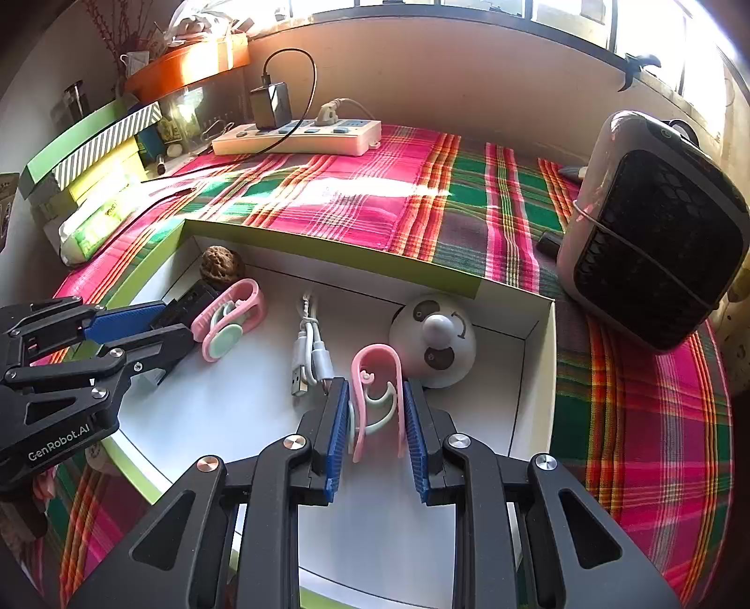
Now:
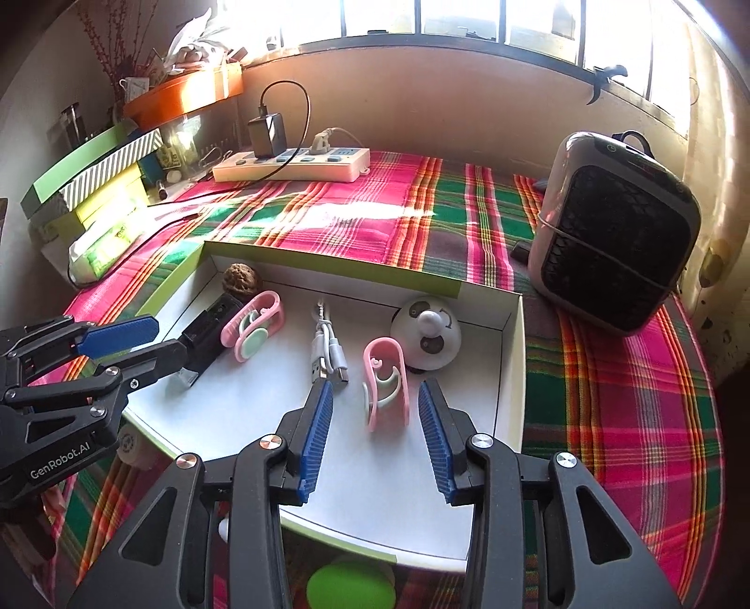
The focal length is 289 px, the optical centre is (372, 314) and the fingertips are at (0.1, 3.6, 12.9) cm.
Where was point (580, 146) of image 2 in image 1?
[628, 127]
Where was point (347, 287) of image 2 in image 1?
[342, 277]
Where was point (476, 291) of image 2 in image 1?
[498, 292]
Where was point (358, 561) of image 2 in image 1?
out of view
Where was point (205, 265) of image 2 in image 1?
[187, 246]
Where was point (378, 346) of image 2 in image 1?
[371, 356]
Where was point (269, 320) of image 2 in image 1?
[245, 313]
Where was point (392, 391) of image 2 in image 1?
[385, 413]
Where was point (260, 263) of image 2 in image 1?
[245, 246]
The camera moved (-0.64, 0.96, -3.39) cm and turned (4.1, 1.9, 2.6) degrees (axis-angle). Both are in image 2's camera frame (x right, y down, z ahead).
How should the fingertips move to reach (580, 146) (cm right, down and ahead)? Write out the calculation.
Same point in image 1: (628, 127)
Lens distortion: too large to triangulate
Depth ≈ 11.8 cm
Right of the camera ≈ 12.5 cm
Down from the camera ≈ -10.1 cm
From the fingertips = (right, down, depth) - fingertips = (12.5, -10.1, 11.8) - (0.1, 3.6, 12.9) = (12.4, -13.7, -1.1) cm
Between the fingers? no
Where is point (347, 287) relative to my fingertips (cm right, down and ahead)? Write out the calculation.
Same point in image 1: (342, 277)
Lens distortion: small
Without the rotation = (342, 277) rotated by (-4.1, -1.9, -2.6) degrees = (331, 299)
Disparity in x = 331 - 347 = -16 px
Pixels from centre = 331 - 372 = -41 px
Depth = (focal length · move right - pixels from centre · move ahead) / disparity = (289 · (-0.64) - (-41) · (-3.39)) / (-16) = (-184.96 - 138.99) / (-16) = -323.95 / (-16) = 20.2 cm
Right of the camera = (x - centre x) · depth / focal length = (347 - 372) · 20.2 / 289 = -1.7 cm
Down from the camera = (y - centre y) · depth / focal length = (287 - 314) · 20.2 / 289 = -1.9 cm
From the fingertips = (right, down, depth) - fingertips = (-1.7, -1.9, 20.2) - (0.1, 3.6, 12.9) = (-1.8, -5.5, 7.3) cm
Between the fingers? no
